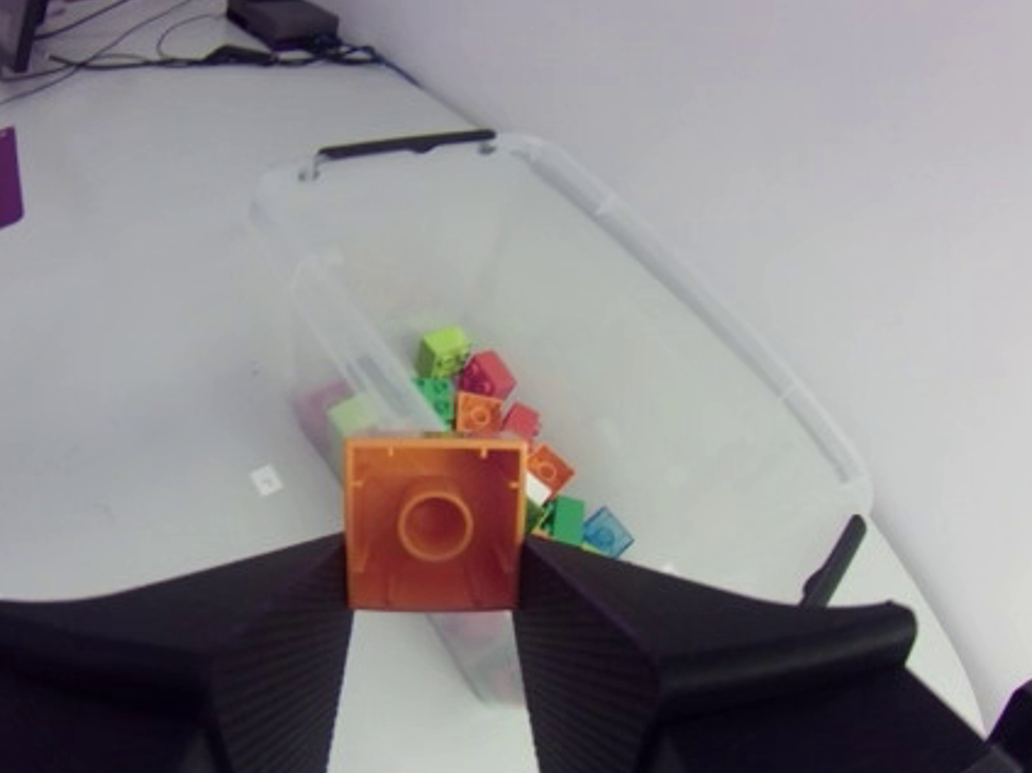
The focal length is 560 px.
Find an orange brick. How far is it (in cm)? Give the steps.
Pixel: (433, 505)
Edges: (345, 524), (523, 524)
Apparent size = 523 - 345 = 178 px
True size ≈ 3.1 cm
Distance from the camera = focal length * true size / apparent size = 560 * 3.1 / 178 = 9.8 cm
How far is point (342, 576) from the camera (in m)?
0.090
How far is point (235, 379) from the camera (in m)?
0.368
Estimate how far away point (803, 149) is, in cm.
39.1
